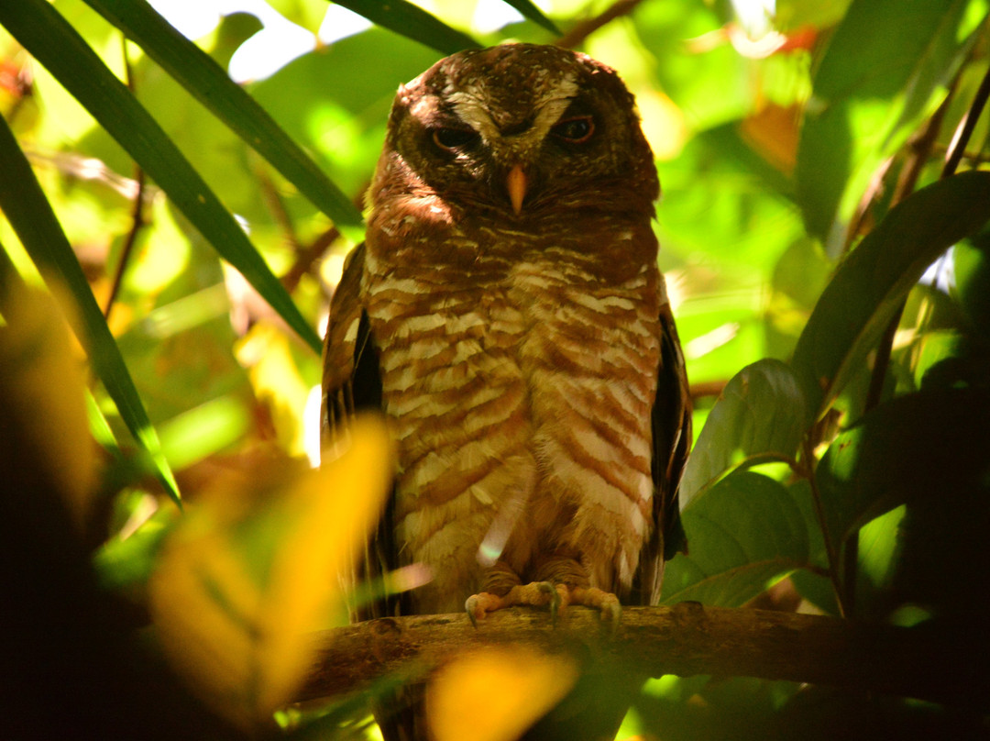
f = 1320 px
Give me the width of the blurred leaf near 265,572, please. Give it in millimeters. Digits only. 47
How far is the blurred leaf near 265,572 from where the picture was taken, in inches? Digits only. 13.9
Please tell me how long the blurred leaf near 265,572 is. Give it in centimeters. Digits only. 8.5
